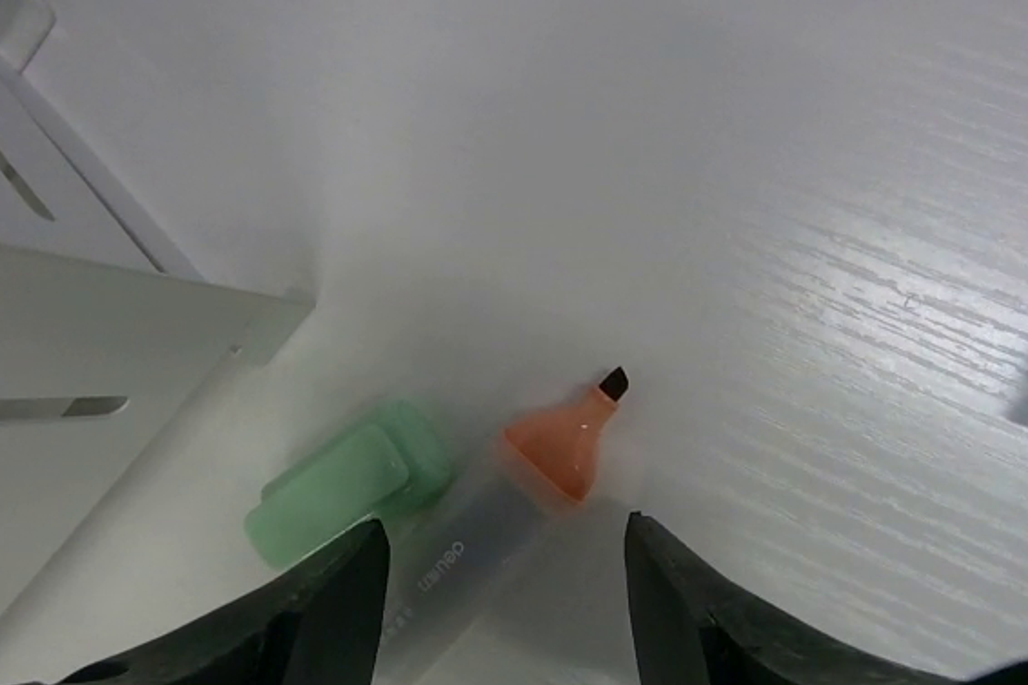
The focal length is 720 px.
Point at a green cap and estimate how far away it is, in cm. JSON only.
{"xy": [384, 467], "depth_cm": 15.2}
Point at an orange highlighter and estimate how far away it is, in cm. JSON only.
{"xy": [504, 500], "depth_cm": 15.5}
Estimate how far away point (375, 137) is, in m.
0.16
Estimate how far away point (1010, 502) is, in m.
0.14
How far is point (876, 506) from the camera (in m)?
0.14
